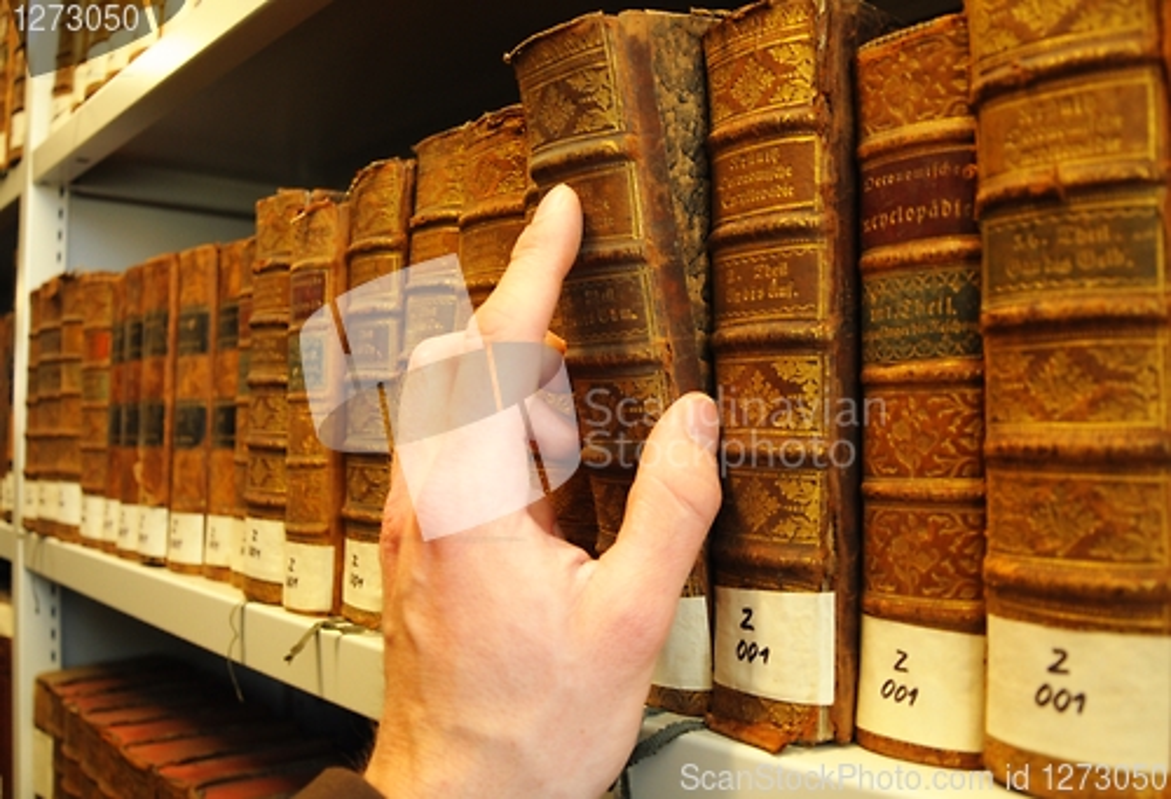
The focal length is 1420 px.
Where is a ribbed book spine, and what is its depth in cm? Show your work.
Position in the image: (366, 352)
Opposite edges: (361, 624), (385, 160)
Size in the image = sqrt((385 - 361)^2 + (624 - 160)^2) = 465 px
True size: about 19.5 cm
Depth = focal length * true size / size in the image = 1420 * 19.5 / 465 = 59.5 cm
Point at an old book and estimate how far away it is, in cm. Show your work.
Position in the image: (921, 401)
Opposite edges: (914, 29), (921, 760)
Size in the image = sqrt((921 - 914)^2 + (760 - 29)^2) = 731 px
True size: about 21.5 cm
Depth = focal length * true size / size in the image = 1420 * 21.5 / 731 = 41.8 cm
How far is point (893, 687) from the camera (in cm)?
42.2
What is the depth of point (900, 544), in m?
0.422
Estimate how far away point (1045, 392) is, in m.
0.381
